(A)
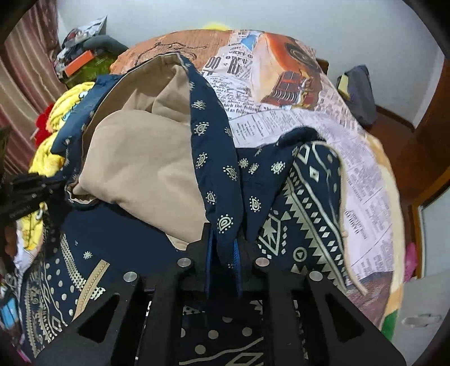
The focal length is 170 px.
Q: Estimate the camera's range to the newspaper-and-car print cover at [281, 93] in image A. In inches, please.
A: Roughly 12.6 in.
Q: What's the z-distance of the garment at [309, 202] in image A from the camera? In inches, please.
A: That's 4.4 in.
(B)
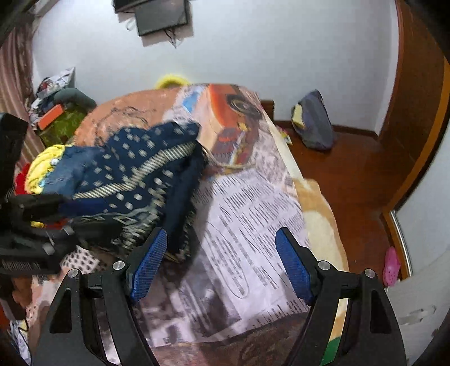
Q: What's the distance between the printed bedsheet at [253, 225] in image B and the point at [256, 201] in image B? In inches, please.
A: Estimated: 1.8 in.
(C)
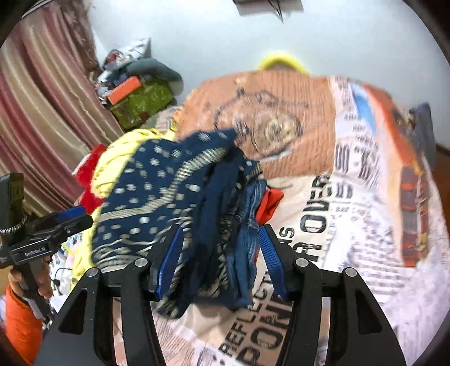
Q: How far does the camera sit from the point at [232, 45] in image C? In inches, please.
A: 36.7 in from the camera.
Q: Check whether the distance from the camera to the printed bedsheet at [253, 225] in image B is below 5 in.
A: no
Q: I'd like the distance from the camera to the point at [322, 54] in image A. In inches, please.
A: It's roughly 33.2 in from the lens.
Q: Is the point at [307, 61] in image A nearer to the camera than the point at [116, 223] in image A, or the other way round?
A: Going with the point at [116, 223] in image A.
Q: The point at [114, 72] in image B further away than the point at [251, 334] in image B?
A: yes
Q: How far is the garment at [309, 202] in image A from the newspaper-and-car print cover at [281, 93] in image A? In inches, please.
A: 12.0 in
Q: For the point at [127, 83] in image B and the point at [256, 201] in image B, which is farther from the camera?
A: The point at [127, 83] in image B lies farther out.
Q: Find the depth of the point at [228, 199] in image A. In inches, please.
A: Roughly 4.2 in.
